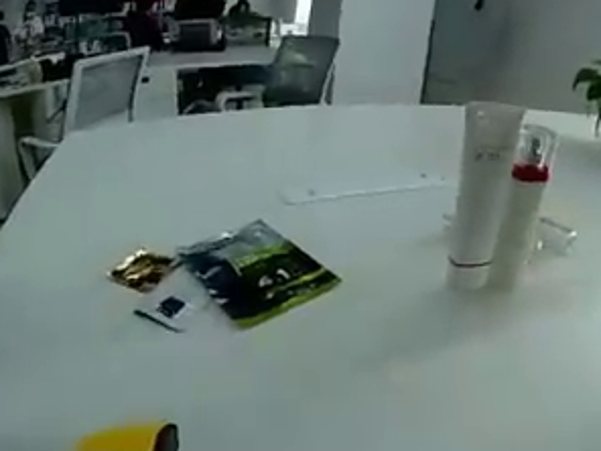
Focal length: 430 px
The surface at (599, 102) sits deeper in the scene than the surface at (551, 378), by 0.570 meters.
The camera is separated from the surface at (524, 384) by 0.282 meters.
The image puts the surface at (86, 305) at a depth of 0.390 meters.
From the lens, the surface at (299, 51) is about 2.203 meters away.
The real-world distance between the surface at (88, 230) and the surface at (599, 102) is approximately 1.116 meters.
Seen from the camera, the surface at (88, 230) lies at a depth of 0.526 meters.
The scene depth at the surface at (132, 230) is 0.524 meters.
